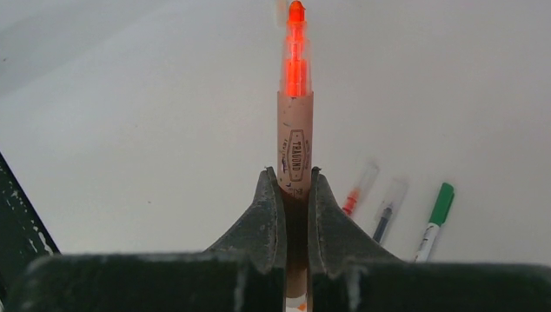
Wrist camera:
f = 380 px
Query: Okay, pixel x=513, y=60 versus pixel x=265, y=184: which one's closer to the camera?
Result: Pixel x=265, y=184.
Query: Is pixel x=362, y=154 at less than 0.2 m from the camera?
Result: No.
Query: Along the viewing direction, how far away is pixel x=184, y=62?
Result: 0.424 m.
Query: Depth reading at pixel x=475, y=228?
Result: 0.327 m.
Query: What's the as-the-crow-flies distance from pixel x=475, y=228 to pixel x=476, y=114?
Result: 0.123 m.
